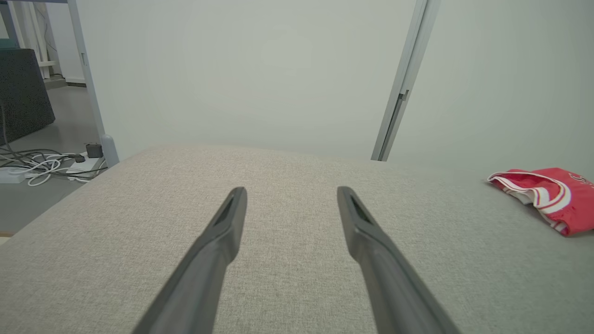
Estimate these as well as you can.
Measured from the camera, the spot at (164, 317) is 5cm away.
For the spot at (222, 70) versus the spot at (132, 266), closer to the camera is the spot at (132, 266).
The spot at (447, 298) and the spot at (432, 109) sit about 74cm from each other.
